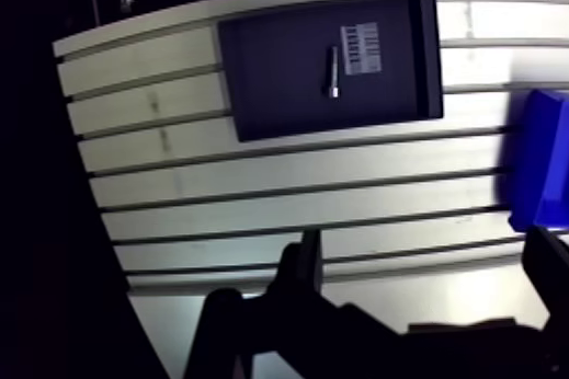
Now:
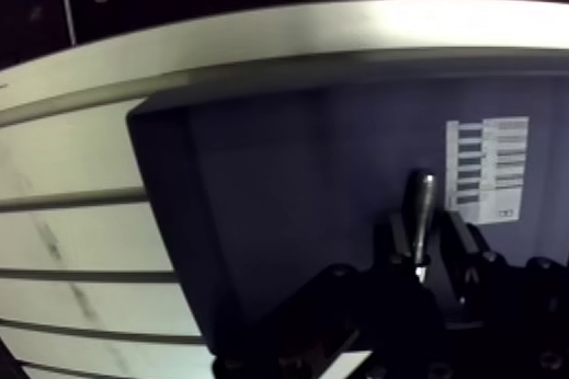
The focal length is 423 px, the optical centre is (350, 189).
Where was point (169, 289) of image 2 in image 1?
[222, 122]
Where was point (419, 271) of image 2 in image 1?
[335, 89]
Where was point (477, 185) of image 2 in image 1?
[357, 54]
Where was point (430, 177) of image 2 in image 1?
[335, 49]
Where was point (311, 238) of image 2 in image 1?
[288, 81]
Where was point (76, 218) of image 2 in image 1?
[174, 85]
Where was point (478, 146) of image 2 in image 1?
[356, 36]
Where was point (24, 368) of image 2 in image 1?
[103, 215]
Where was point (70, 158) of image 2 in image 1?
[177, 53]
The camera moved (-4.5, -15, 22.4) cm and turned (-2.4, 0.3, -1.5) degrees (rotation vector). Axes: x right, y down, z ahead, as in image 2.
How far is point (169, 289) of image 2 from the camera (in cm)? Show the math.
In image 1: (222, 122)
Lens distortion: too large to triangulate
Estimated depth ≈ 21.0 cm
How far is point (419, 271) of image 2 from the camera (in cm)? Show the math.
In image 1: (335, 89)
Lens distortion: small
Without the rotation = (335, 89) rotated by (2.4, -0.3, 1.5) degrees = (335, 70)
Disparity in y = 70 - 271 = -201 px
Pixels from centre = 70 - 189 = -119 px
Depth = (focal length · move down - pixels from centre · move ahead) / disparity = (423 · (-15) - (-119) · 22.4) / (-201) = (-6345 - (-2665.6)) / (-201) = -3679.4 / (-201) = 18.3 cm
